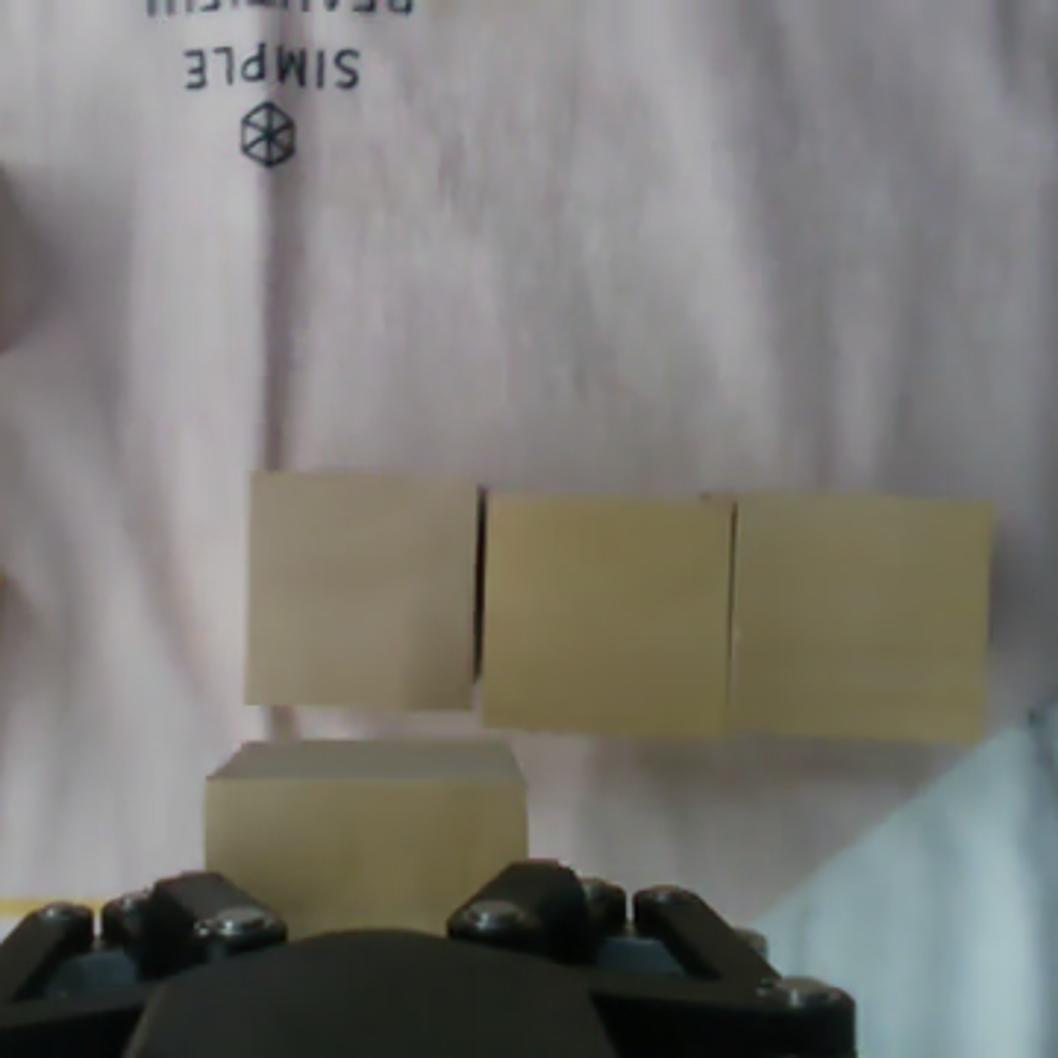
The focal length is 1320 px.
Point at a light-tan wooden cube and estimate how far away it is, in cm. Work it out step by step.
Position in the image: (862, 568)
Edge pixels: (736, 613), (986, 622)
Size in pixels = sqrt((986 - 736)^2 + (622 - 613)^2) = 250 px
Real size ≈ 6.0 cm
Distance = focal length * real size / size in pixels = 1320 * 6.0 / 250 = 31.7 cm
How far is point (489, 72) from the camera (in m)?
0.389
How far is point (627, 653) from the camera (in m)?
0.330
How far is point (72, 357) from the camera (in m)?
0.397
